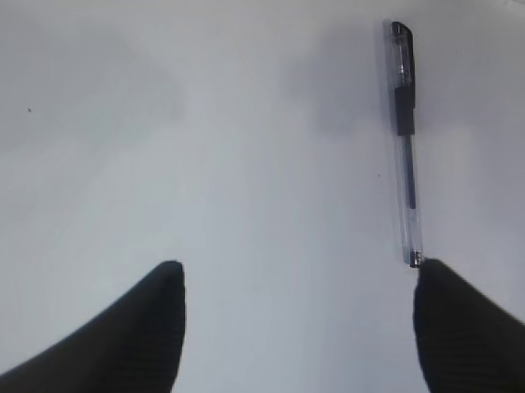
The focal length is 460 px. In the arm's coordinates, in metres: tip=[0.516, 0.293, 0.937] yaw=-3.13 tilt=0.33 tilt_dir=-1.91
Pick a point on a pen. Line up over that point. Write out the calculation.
Pen: at (404, 142)
Going straight down, the gripper lands at: (266, 209)
Error right in the picture ≈ 0.085 m
Error up in the picture ≈ 0.041 m
Picture right, in the arm's axes = (cos(yaw), sin(yaw)) = (cos(-3.13), sin(-3.13)) = (-1.000, -0.012)
Picture up, in the arm's axes = (-sin(yaw), cos(yaw)) = (0.012, -1.000)
Move = error right × picture right + error up × picture up = 0.085 × (-1.000, -0.012) + 0.041 × (0.012, -1.000) = (-0.085, -0.042) m
Target = tip + move = (0.516, 0.293) + (-0.085, -0.042) = (0.431, 0.251) m
Distance to move = √((-0.085)² + (-0.042)²) = 0.095 m
Lined up before moving (within 0.02 m)? 0.095 ≥ 0.02, so no
